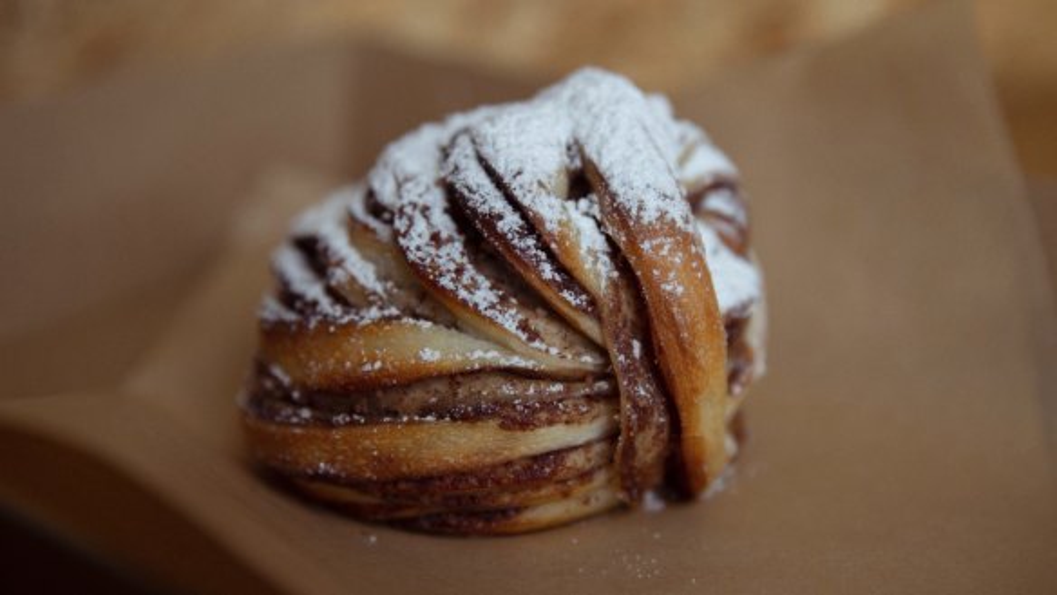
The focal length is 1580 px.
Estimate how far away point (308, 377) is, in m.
0.30
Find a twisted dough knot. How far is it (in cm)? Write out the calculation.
Pixel: (513, 317)
Edges: (252, 443), (744, 212)
Span in pixels = √((744 − 252)² + (443 − 212)²) = 544 px
Physical span ≈ 10.0 cm
Distance from the camera = focal length × physical span / span in pixels = 1580 × 10.0 / 544 = 29.0 cm
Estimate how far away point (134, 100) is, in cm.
41.3
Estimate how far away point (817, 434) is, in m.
0.34
